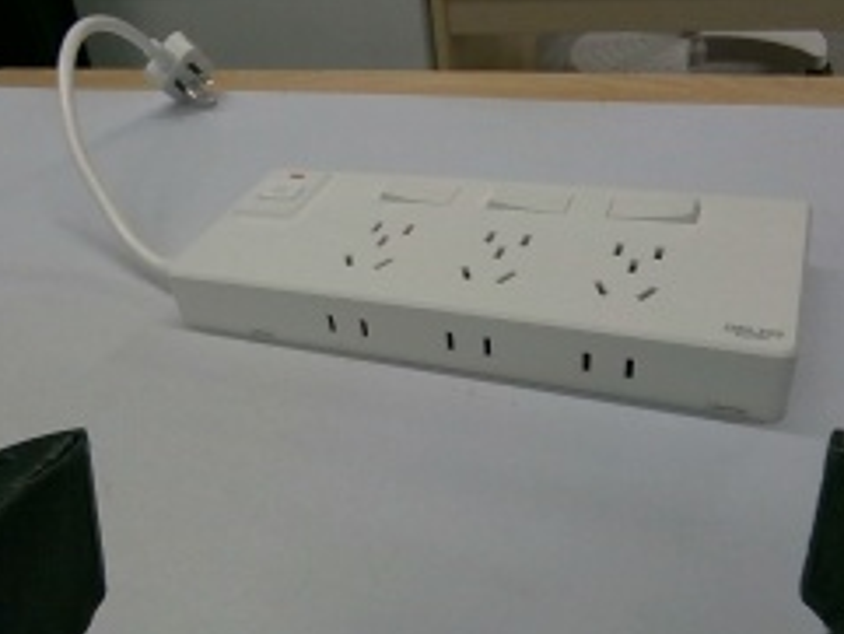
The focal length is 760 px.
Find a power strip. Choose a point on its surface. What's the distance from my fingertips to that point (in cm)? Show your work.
Where the fingertips would meet: at (440, 450), depth ≈ 11.2 cm
Power strip: at (611, 292), depth ≈ 23.2 cm
Forward = object depth − fingertip depth = 23.2 − 11.2 = 12.0 cm
Right of the fingertips ≈ 6.1 cm
Down from the fingertips ≈ -4.1 cm
Total distance = √(forward² + right² + down²) = √(12.0² + 6.1² + (-4.1)²) = 14.1 cm
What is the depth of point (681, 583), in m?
0.182
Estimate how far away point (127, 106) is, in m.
0.510
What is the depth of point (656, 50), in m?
1.569
